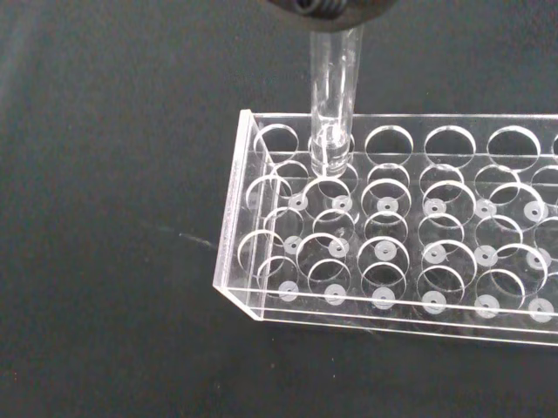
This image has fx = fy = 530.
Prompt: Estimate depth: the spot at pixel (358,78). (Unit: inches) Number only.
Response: 12.4

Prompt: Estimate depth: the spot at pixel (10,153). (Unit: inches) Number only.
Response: 13.5

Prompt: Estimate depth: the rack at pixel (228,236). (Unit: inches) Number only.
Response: 8.5

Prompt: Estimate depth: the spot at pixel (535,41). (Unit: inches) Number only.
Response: 12.0

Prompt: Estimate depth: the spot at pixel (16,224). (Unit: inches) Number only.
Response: 12.7

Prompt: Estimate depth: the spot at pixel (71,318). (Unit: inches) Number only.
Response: 11.5

